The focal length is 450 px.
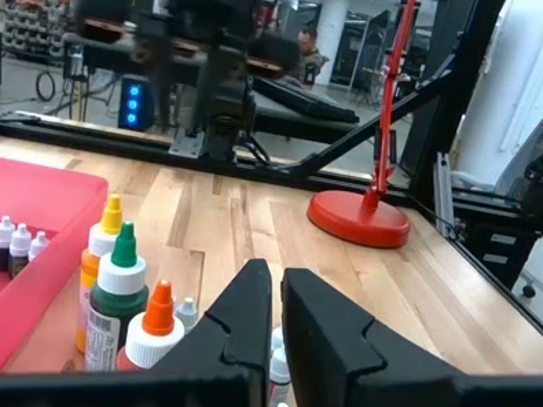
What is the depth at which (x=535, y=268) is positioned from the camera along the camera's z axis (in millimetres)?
2612

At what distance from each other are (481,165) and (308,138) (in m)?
3.320

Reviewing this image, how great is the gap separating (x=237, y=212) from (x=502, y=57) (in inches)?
142.81

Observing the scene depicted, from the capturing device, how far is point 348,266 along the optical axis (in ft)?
1.787

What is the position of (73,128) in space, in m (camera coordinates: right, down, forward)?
(-0.348, -0.132, 0.757)

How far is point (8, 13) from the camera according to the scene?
14.539 ft

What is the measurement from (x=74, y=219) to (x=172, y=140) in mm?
446

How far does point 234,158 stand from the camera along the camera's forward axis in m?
0.761

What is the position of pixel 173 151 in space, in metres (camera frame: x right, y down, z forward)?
(-0.166, -0.087, 0.742)

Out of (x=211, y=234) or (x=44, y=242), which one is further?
(x=211, y=234)

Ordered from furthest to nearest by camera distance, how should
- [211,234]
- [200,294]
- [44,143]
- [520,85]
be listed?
[520,85]
[44,143]
[211,234]
[200,294]

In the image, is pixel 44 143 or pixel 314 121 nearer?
pixel 44 143

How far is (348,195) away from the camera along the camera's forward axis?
0.690m

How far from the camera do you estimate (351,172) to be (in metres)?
0.833

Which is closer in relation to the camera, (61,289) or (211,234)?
(61,289)

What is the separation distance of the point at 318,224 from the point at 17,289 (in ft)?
1.357

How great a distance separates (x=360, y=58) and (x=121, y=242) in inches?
166.59

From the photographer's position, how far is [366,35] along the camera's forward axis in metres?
4.079

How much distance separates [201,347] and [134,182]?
0.605 meters

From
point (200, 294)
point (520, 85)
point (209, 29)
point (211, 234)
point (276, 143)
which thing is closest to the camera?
point (209, 29)

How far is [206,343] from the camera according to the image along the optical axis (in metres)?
0.065

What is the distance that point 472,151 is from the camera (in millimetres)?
3844

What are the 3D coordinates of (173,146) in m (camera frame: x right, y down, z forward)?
(-0.171, -0.099, 0.763)
